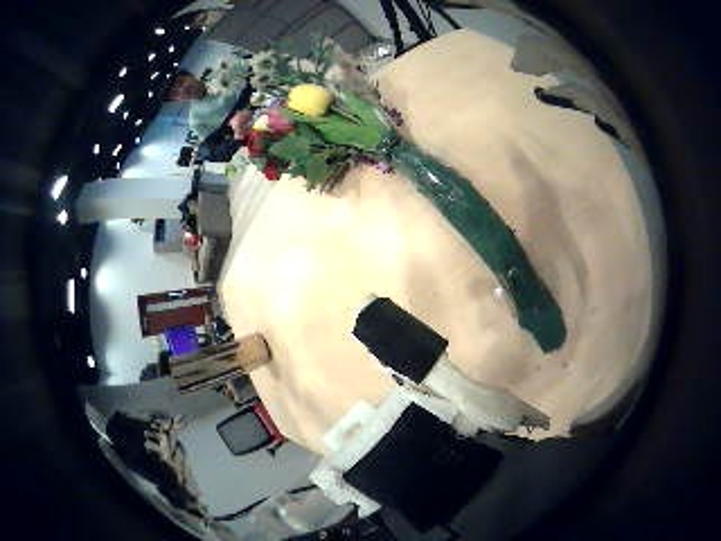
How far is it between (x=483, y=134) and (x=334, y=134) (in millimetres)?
172

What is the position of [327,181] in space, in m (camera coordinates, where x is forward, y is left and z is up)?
(0.236, 0.041, 0.127)

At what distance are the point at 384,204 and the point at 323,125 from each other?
0.391 feet

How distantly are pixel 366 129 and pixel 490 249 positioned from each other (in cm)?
16.0

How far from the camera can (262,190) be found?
5.561 feet

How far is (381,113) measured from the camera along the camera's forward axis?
0.134m

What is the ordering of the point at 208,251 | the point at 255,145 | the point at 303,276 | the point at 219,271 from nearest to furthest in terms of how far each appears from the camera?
the point at 255,145, the point at 303,276, the point at 208,251, the point at 219,271

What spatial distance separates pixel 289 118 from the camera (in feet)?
0.494

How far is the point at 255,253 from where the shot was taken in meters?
0.424

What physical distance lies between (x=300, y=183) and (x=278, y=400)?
0.657 m

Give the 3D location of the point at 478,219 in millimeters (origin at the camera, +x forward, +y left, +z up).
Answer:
(117, -101, 38)

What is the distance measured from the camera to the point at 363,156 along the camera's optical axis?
202 mm

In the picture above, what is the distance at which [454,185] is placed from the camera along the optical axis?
12.2 centimetres

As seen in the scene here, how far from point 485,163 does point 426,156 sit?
79mm

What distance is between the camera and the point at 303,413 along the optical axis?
0.376m

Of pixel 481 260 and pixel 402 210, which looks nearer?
pixel 481 260

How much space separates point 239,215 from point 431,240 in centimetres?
268.3

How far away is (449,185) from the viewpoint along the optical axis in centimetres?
12.4

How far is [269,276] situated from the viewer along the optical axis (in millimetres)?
385

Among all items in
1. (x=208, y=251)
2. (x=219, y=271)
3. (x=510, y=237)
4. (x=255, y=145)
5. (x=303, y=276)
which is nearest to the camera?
(x=510, y=237)

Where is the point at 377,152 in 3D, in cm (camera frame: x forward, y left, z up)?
(16.2, -2.4, 12.4)

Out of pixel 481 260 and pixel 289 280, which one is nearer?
pixel 481 260

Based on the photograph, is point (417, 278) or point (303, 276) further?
point (303, 276)
